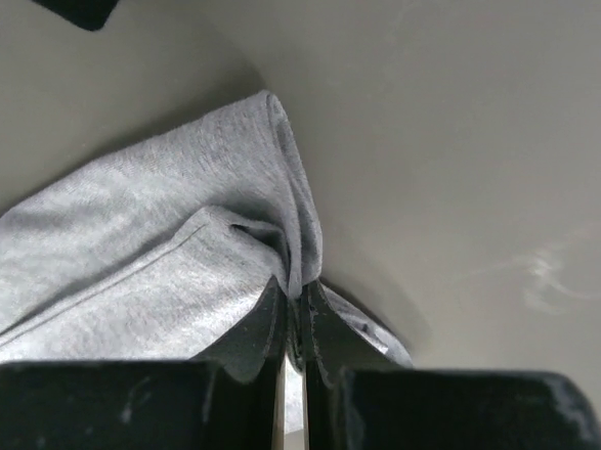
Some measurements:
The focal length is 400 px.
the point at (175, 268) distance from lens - 14.6 centimetres
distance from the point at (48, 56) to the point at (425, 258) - 14.1 centimetres
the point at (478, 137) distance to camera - 12.8 centimetres
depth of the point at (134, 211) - 13.6 centimetres
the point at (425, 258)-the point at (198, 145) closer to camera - the point at (198, 145)
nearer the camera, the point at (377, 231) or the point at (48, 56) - the point at (48, 56)
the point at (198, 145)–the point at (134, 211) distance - 3.5 centimetres
